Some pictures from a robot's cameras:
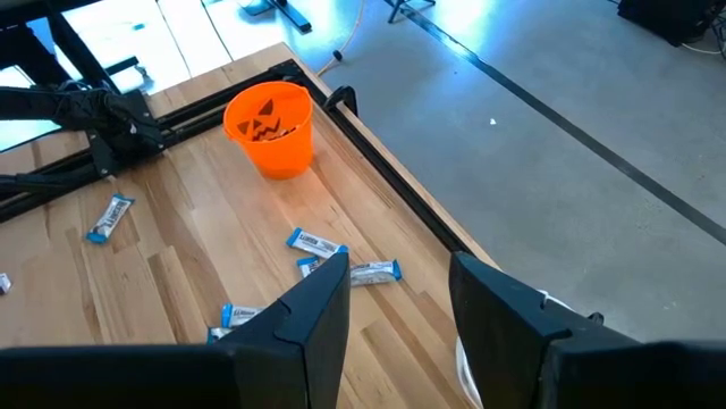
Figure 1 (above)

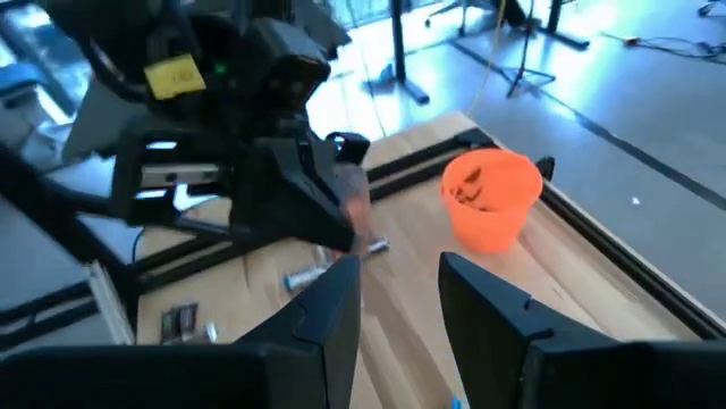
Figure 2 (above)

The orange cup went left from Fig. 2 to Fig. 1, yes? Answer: Yes.
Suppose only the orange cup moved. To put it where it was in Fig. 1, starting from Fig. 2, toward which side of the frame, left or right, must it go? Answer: Left.
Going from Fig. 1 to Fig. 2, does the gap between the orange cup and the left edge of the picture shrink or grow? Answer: Grow.
